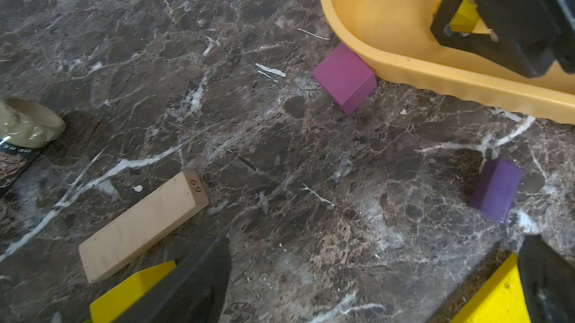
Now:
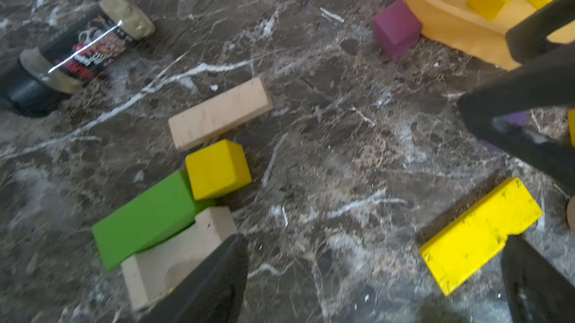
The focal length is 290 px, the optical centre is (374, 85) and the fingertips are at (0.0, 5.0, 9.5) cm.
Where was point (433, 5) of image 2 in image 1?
[370, 57]
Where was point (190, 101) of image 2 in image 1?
[111, 211]
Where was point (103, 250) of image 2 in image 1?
out of view
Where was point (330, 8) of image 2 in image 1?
[268, 62]
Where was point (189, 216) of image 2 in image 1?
out of view
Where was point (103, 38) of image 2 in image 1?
out of view
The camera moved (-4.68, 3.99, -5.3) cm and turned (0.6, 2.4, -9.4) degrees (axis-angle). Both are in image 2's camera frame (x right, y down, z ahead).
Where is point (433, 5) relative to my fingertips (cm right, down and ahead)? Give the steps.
Same point in image 1: (370, 57)
Lens distortion: small
Corrected for the turn = (370, 57) rotated by (-0.6, -2.4, 9.4) degrees = (362, 59)
Parallax in x = 362 - 433 = -71 px
Pixels from centre = 362 - 374 = -12 px
Depth = (focal length · move right - pixels from centre · move ahead) / parallax = (290 · (-4.68) - (-12) · (-5.3)) / (-71) = (-1357.2 - 63.6) / (-71) = -1420.8 / (-71) = 20.0 cm
Right of the camera ≈ 4.1 cm
Down from the camera ≈ -5.2 cm
From the fingertips = (right, down, depth) - fingertips = (4.1, -5.2, 20.0) - (0.0, 5.0, 9.5) = (4.1, -10.2, 10.5) cm
Would the fingertips close on that exact spot? no
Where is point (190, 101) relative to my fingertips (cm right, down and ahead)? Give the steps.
Same point in image 1: (111, 211)
Lens distortion: small
Corrected for the turn = (111, 211) rotated by (-0.6, -2.4, 9.4) degrees = (68, 172)
Parallax in x = 68 - 190 = -122 px
Pixels from centre = 68 - 374 = -306 px
Depth = (focal length · move right - pixels from centre · move ahead) / parallax = (290 · (-4.68) - (-306) · (-5.3)) / (-122) = (-1357.2 - 1621.8) / (-122) = -2979 / (-122) = 24.4 cm
Right of the camera = (x - centre x) · depth / focal length = (190 - 374) · 24.4 / 290 = -15.5 cm
Down from the camera = (y - centre y) · depth / focal length = (101 - 85) · 24.4 / 290 = 1.3 cm
From the fingertips = (right, down, depth) - fingertips = (-15.5, 1.3, 24.4) - (0.0, 5.0, 9.5) = (-15.5, -3.7, 14.9) cm
Would the fingertips close on that exact spot? no
